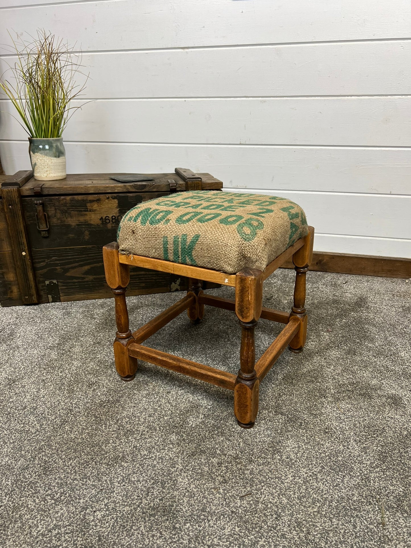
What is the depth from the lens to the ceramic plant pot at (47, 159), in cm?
140.4
